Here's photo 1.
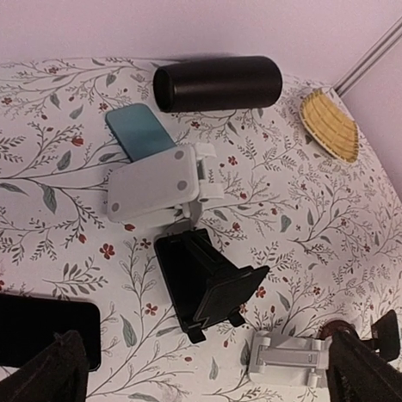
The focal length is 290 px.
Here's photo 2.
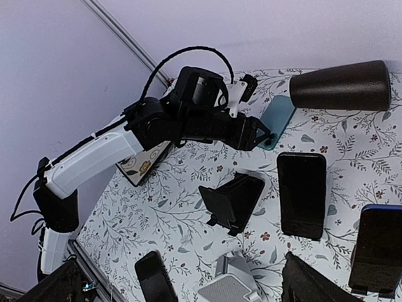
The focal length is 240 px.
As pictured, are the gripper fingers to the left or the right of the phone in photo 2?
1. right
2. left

2. left

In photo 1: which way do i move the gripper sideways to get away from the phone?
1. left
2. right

2. right

